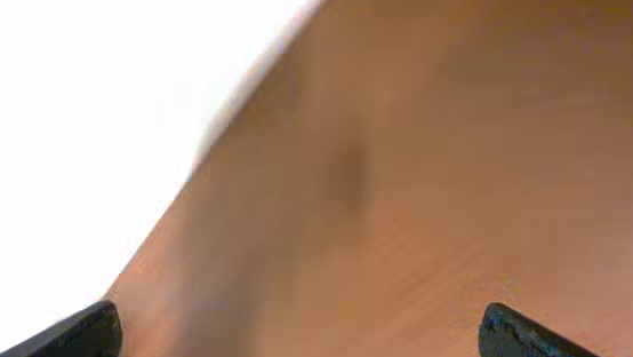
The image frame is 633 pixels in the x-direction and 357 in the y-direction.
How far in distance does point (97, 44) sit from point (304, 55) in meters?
0.196

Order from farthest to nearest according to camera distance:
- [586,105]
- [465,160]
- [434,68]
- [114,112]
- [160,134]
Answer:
[160,134], [114,112], [434,68], [465,160], [586,105]

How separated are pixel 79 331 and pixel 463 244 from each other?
26.1 centimetres

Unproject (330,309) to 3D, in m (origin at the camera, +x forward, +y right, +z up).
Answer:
(0.337, 0.013, -0.120)

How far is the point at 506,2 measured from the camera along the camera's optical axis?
28.6 centimetres

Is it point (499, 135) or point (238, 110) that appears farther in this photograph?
point (238, 110)

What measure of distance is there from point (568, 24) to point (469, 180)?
0.123m

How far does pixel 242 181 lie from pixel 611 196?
32.7 centimetres

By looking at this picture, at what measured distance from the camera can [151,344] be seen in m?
0.488

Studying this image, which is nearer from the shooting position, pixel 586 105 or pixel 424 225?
pixel 586 105

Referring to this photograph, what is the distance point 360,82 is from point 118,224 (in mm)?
377

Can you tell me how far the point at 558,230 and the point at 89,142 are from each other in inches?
16.56

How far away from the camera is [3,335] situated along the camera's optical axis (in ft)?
1.778

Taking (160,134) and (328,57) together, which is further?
(160,134)

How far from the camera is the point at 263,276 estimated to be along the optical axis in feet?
1.276

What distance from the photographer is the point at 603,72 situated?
247 mm

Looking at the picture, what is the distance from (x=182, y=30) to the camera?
0.341 meters

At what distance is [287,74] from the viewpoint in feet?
1.333

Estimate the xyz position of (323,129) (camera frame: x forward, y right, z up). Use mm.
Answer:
(368, 7, 48)

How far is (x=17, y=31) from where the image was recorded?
0.270 metres

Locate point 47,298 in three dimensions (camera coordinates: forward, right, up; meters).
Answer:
(0.528, -0.403, -0.179)

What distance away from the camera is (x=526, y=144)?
0.872 ft

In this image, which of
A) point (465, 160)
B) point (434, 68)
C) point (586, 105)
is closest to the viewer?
point (586, 105)
